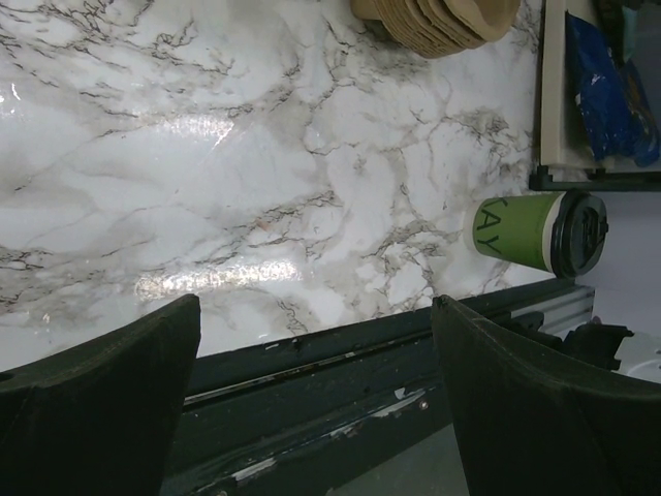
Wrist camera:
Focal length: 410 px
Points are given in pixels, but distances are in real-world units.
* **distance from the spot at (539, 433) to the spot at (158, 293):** 24 cm
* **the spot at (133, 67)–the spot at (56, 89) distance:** 4 cm
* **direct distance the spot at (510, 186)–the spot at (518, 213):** 12 cm
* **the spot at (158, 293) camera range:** 26 cm
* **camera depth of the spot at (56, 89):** 21 cm
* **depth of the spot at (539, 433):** 7 cm
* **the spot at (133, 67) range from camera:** 23 cm
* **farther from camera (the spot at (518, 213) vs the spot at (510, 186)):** the spot at (510, 186)
